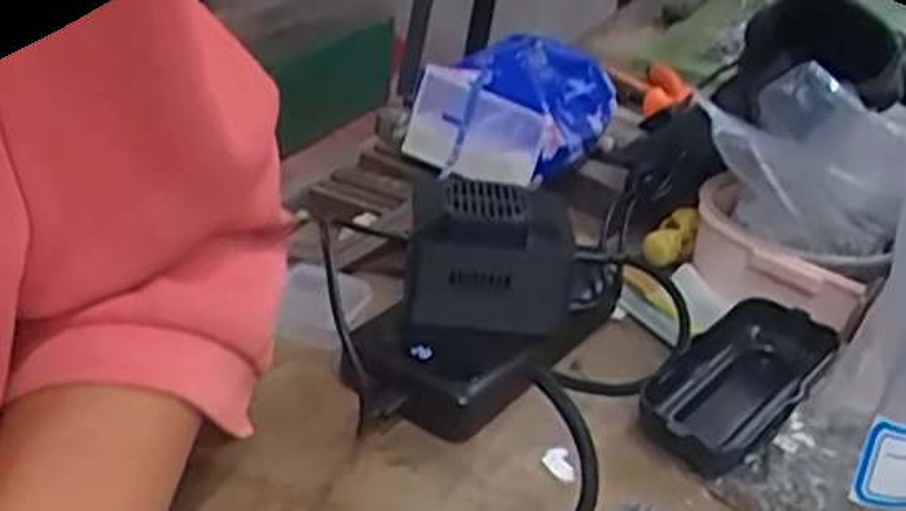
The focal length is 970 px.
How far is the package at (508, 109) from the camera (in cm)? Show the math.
Endpoints: (412, 105), (615, 105)
Actual size ≈ 12.9 cm
Apparent size = 615 - 412 = 203 px
Distance from the camera = focal length * actual size / apparent size = 970 * 12.9 / 203 = 61.6 cm
